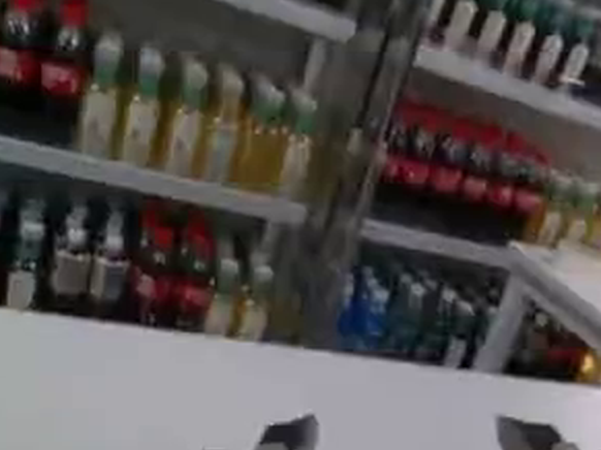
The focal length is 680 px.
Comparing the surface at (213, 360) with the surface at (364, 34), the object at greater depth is the surface at (364, 34).
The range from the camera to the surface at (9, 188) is 141 cm.
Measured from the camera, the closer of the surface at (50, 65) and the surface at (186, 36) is the surface at (50, 65).
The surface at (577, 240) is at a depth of 154 cm.
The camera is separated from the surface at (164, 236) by 133 cm.
